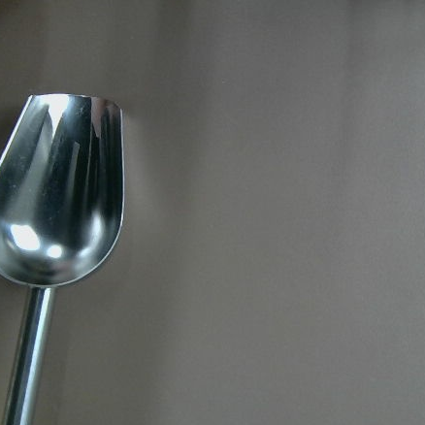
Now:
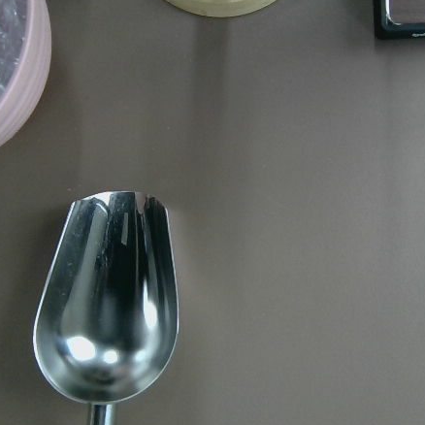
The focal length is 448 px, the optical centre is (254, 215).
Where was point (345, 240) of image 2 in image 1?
[298, 162]
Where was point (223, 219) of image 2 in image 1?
[179, 132]
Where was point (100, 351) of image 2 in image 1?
[44, 245]
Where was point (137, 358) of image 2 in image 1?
[81, 255]
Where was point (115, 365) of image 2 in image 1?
[59, 260]
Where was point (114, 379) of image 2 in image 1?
[55, 272]
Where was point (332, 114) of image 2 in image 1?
[294, 39]
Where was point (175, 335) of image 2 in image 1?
[118, 231]
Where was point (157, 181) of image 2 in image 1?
[117, 90]
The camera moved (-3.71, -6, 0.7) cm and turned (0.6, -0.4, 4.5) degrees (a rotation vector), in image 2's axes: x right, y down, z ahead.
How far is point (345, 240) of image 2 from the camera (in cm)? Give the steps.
Same point in image 1: (298, 162)
Lens distortion: small
Without the rotation = (298, 162) rotated by (-0.6, 0.4, -4.5) degrees = (297, 163)
Disparity in y = 163 - 240 = -77 px
Pixels from centre = 163 - 215 = -52 px
Depth = (focal length * move down - pixels from centre * move ahead) / disparity = (448 * (-6) - (-52) * 0.7) / (-77) = (-2688 - (-36.4)) / (-77) = -2651.6 / (-77) = 34.4 cm
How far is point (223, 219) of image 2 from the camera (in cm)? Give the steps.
Same point in image 1: (179, 132)
Lens distortion: small
Without the rotation = (179, 132) rotated by (-0.6, 0.4, -4.5) degrees = (176, 143)
Disparity in y = 143 - 219 = -76 px
Pixels from centre = 143 - 215 = -72 px
Depth = (focal length * move down - pixels from centre * move ahead) / disparity = (448 * (-6) - (-72) * 0.7) / (-76) = (-2688 - (-50.4)) / (-76) = -2637.6 / (-76) = 34.7 cm
